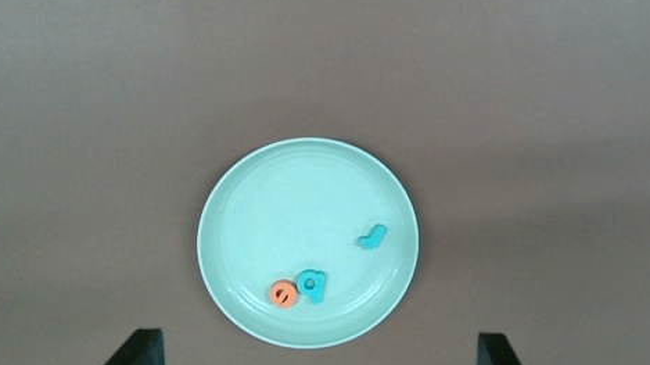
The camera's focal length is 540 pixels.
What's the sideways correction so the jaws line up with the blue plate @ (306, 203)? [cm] Left: 3.6 centimetres.
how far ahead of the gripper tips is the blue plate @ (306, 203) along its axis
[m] 0.336 metres.
